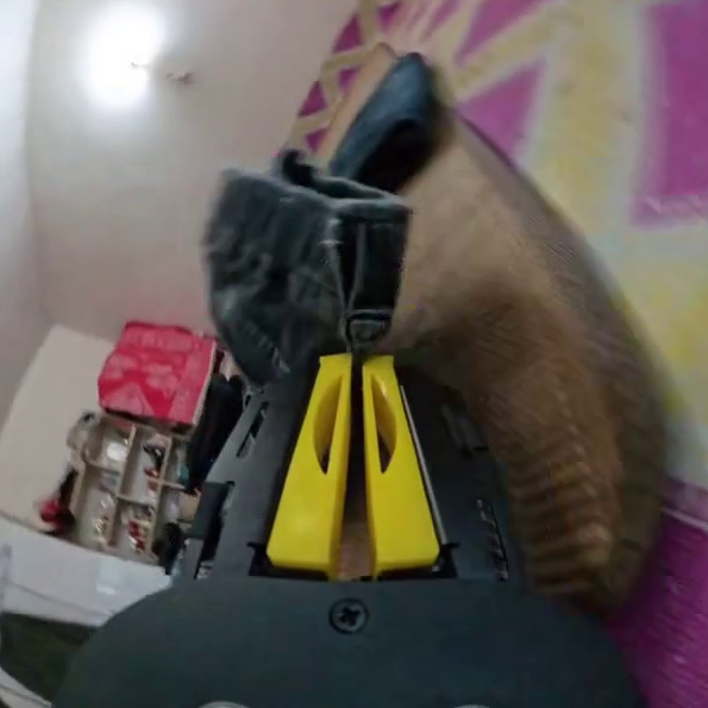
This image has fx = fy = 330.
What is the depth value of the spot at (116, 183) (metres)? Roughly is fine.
1.86 m

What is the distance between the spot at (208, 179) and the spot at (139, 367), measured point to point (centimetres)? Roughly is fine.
192 cm

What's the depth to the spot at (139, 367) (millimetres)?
2855 mm

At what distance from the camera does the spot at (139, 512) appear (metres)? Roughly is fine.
2.52 m

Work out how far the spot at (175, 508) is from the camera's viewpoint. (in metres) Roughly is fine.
2.69 m

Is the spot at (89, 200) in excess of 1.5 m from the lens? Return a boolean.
true

